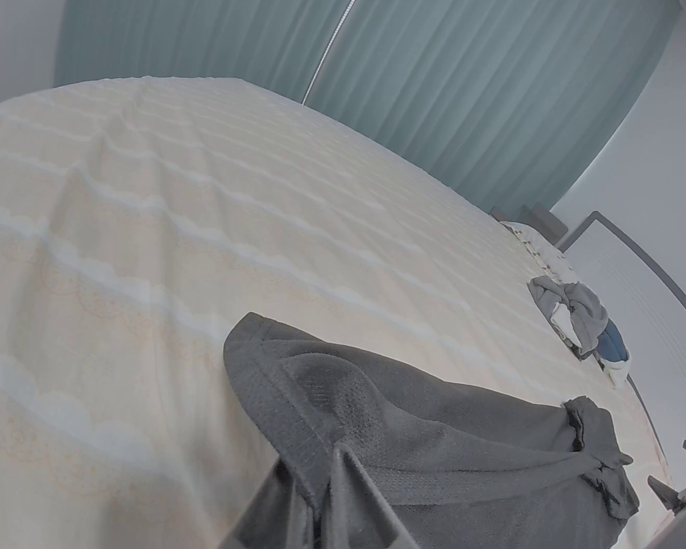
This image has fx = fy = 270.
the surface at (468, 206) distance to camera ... 113.3 cm
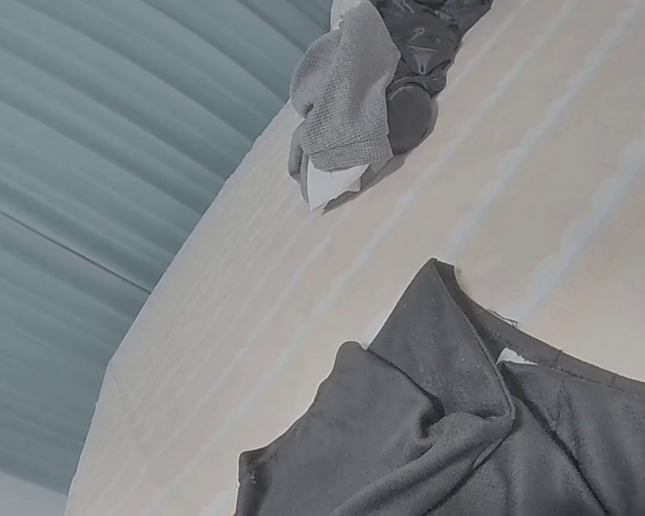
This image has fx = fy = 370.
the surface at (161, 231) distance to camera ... 152.0 cm
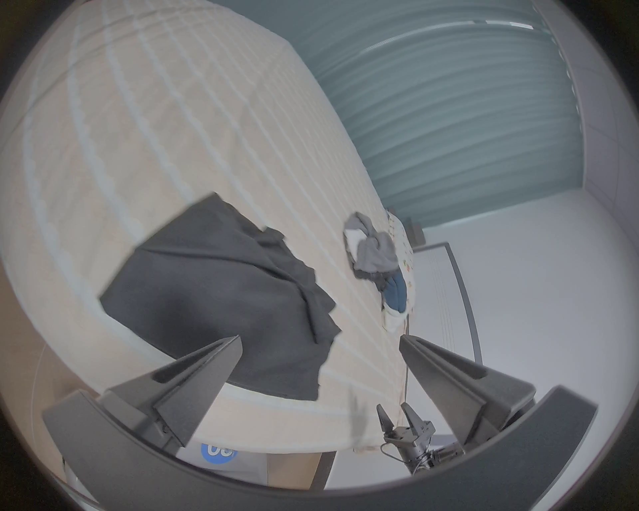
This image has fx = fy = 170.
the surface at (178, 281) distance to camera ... 14.0 cm
